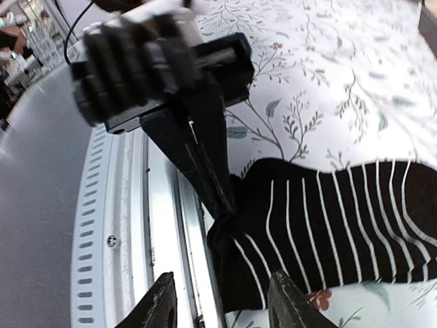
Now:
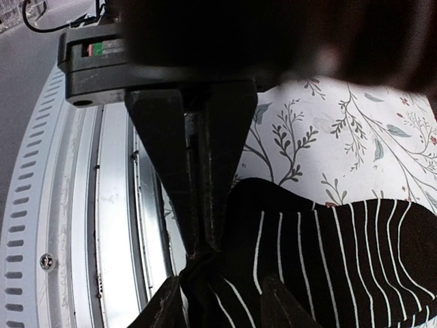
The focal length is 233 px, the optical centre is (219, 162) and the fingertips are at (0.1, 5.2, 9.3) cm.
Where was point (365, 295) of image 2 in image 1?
[365, 243]
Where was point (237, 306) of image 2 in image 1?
[254, 252]
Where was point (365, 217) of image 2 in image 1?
[364, 178]
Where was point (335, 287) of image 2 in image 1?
[335, 235]
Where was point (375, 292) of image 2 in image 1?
[377, 240]
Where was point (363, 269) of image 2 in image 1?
[364, 222]
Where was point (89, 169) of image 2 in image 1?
[142, 172]
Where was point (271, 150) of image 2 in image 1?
[282, 136]
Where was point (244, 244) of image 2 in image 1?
[259, 206]
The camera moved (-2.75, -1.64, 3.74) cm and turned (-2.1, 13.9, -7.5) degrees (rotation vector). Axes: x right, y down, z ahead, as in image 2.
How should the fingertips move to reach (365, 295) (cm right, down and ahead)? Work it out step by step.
Same point in image 1: (365, 243)
Lens distortion: too large to triangulate
Depth ≈ 9.5 cm
Right of the camera ≈ 8.0 cm
Down from the camera ≈ 7.2 cm
Offset = (right, down, depth) - fingertips = (8.0, 7.2, 9.5) - (0.1, 5.2, 9.3) = (7.9, 2.0, 0.2) cm
If I closed now, would that point be between the fingertips? no
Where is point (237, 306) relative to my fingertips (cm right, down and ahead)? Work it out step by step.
Same point in image 1: (254, 252)
Lens distortion: too large to triangulate
Depth ≈ 9.6 cm
Right of the camera ≈ 0.9 cm
Down from the camera ≈ 6.8 cm
Offset = (right, down, depth) - fingertips = (0.9, 6.8, 9.6) - (0.1, 5.2, 9.3) = (0.8, 1.6, 0.3) cm
If I closed now, would that point be between the fingertips? maybe
